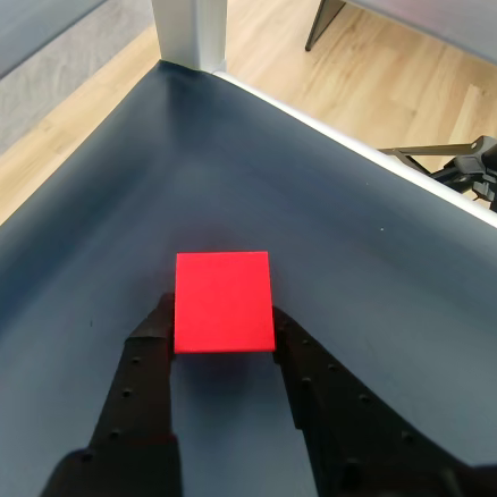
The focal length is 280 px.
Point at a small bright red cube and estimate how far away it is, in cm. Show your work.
Position in the image: (224, 306)
Edge pixels: (224, 253), (224, 351)
Apparent size = 351 - 253 = 98 px
Physical size ≈ 3.5 cm
Depth = focal length * physical size / apparent size = 280 * 3.5 / 98 = 10.0 cm
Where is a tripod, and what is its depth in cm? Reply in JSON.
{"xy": [481, 165], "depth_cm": 38.5}
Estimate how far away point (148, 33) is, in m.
1.26
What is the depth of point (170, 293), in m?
0.11
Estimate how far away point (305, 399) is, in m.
0.08
